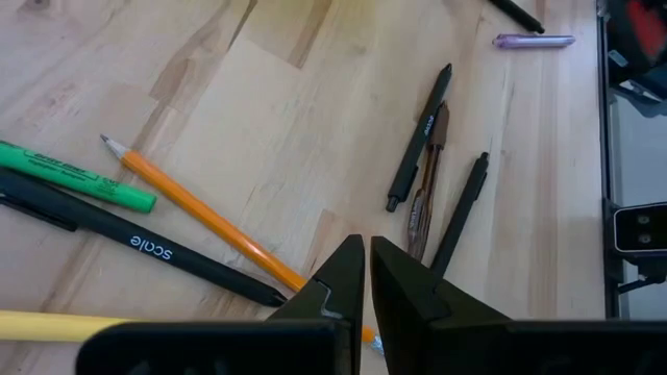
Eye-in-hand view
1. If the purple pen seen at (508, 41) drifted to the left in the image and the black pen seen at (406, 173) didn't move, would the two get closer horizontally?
yes
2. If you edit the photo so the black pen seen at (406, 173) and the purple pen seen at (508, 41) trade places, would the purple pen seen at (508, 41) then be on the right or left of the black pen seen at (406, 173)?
left
